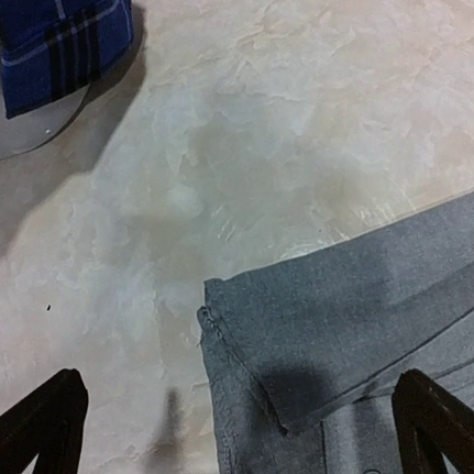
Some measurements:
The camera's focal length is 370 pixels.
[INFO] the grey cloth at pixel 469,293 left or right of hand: Right.
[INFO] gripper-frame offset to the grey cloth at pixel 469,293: 12 cm right; 3 cm down; 8 cm forward.
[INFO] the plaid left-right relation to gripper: Left.
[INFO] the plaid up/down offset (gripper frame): 12 cm up.
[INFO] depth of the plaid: 16 cm.
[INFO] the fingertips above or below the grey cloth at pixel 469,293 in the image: Below.
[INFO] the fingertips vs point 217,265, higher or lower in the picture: Lower.
